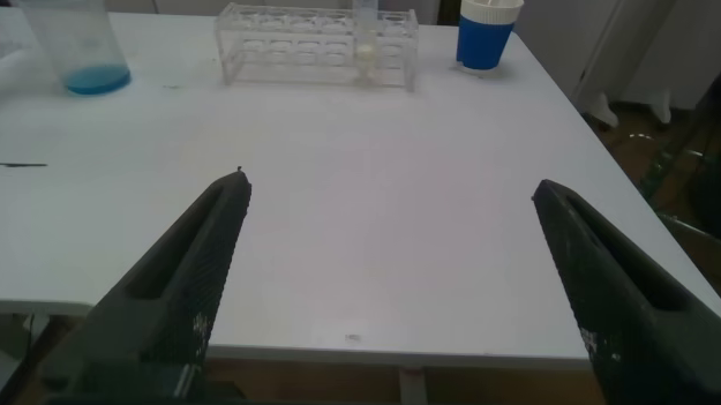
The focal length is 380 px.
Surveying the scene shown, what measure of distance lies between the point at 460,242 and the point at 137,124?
35.6cm

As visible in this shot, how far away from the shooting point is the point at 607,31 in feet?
4.535

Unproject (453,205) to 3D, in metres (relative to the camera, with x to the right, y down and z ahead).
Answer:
(0.082, 0.003, 0.327)

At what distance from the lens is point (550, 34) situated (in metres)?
1.444

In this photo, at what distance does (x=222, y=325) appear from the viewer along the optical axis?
9.47 inches

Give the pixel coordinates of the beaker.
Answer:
(80, 45)

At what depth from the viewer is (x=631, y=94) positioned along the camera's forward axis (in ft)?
5.798

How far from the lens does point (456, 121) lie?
423 millimetres

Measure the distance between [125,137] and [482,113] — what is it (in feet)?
1.285

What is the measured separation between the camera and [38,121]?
1.308 ft

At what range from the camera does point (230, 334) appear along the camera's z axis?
0.237 metres

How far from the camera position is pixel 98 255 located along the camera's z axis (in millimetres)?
276

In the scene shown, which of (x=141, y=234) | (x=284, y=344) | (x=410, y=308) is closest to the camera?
(x=284, y=344)

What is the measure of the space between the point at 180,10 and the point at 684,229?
72.26 inches

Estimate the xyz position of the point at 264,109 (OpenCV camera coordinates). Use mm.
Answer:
(-110, -107, 430)

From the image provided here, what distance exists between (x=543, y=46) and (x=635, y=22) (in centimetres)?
35.1

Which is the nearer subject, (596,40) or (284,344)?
(284,344)

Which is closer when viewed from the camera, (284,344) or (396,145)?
(284,344)
